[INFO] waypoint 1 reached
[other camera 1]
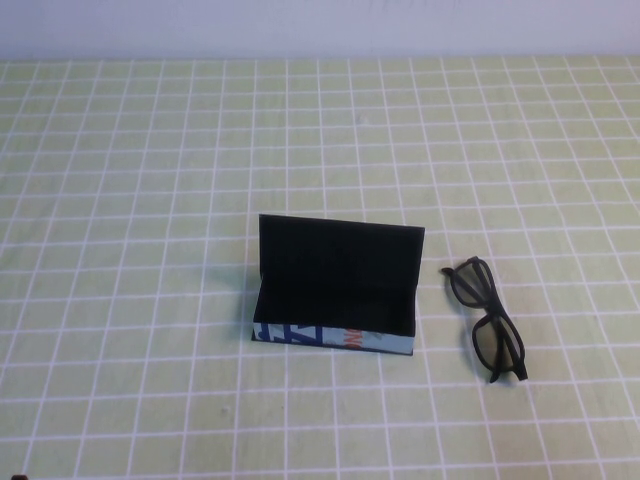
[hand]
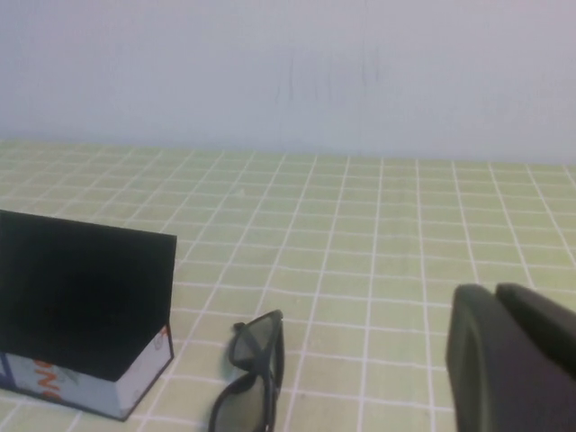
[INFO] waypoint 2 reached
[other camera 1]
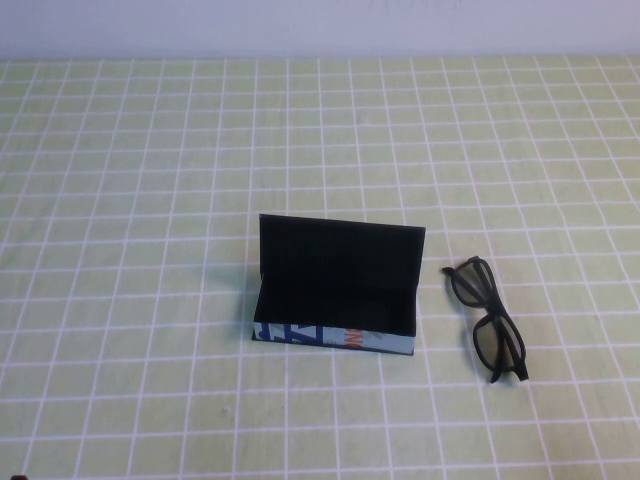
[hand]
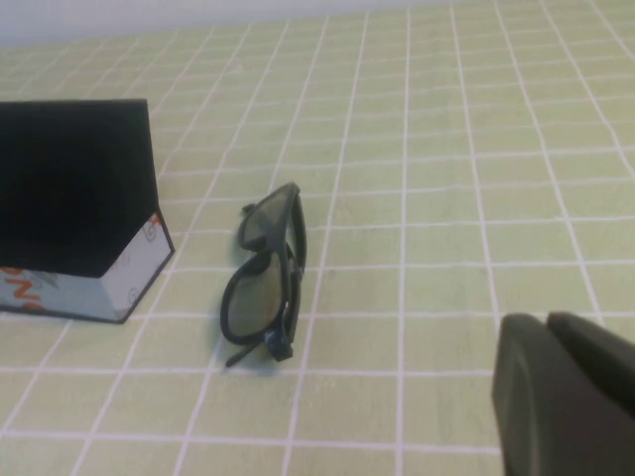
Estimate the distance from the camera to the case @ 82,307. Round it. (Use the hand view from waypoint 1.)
42 cm.

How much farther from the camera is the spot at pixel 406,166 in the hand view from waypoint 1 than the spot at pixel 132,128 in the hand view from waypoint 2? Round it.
44 cm.

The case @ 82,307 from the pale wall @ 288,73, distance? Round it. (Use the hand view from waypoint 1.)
49 cm.

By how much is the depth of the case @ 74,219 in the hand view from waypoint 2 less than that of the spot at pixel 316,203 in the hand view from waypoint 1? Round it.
31 cm.

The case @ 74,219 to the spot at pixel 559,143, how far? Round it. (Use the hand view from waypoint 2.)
34 cm.

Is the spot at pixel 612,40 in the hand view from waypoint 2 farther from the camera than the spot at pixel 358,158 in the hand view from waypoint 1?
No.

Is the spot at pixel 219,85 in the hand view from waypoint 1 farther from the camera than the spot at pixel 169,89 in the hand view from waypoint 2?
Yes.

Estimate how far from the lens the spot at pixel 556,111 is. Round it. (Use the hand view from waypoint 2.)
48 cm.

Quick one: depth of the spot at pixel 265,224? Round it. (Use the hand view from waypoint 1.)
64 cm.

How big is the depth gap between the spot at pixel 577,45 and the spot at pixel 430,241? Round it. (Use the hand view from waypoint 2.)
21 cm.

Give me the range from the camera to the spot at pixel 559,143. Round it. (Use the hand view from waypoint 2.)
44 cm.

